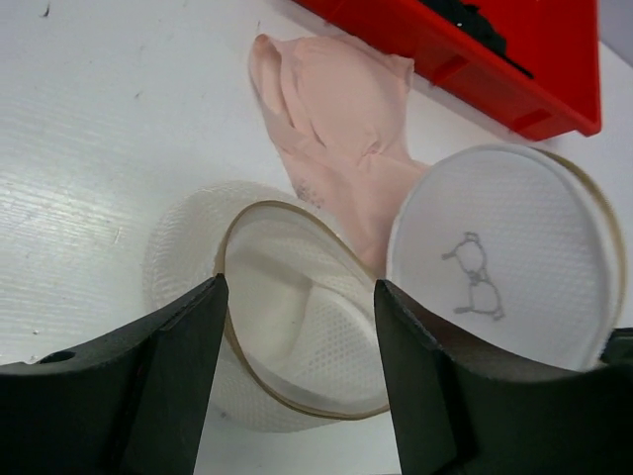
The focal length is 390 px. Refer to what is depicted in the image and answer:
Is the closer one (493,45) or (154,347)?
(154,347)

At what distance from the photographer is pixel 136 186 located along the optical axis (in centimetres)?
28.8

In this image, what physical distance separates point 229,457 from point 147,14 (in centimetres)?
35.5

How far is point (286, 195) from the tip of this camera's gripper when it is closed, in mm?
204

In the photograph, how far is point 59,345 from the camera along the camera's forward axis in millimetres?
251

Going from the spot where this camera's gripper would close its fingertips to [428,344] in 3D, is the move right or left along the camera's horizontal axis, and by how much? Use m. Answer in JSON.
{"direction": "right", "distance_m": 0.031}

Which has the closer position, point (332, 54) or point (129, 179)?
point (129, 179)

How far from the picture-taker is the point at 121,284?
273 millimetres

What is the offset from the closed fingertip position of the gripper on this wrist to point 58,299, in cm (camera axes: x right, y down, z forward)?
(-16.4, 2.2, 10.5)

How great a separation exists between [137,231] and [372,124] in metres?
0.252

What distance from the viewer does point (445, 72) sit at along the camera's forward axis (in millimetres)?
425

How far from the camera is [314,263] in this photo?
0.948 feet

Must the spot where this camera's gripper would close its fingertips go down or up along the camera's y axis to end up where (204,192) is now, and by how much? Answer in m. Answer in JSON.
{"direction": "up", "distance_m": 0.056}

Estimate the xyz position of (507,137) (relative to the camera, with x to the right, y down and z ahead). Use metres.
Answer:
(0.258, -0.138, 0.514)

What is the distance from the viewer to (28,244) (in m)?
0.251

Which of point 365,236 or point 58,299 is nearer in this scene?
point 58,299

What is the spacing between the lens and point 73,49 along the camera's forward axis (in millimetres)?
281

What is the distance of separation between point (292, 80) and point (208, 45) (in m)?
0.080

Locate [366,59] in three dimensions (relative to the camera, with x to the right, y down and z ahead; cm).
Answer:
(5.5, -19.2, 41.1)

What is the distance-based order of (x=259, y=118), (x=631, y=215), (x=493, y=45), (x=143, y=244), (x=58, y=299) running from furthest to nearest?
(x=631, y=215) > (x=493, y=45) > (x=259, y=118) > (x=143, y=244) > (x=58, y=299)

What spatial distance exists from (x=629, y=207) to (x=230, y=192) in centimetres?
68.7

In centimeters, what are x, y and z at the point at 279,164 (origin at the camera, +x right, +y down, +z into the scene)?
(-3.2, -6.7, 34.6)

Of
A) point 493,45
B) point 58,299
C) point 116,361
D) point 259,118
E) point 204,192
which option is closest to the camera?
point 116,361

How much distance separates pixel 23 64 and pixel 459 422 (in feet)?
1.109

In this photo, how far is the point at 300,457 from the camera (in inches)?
12.42

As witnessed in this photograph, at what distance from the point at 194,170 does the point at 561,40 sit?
558 millimetres

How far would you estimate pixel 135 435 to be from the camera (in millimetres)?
77
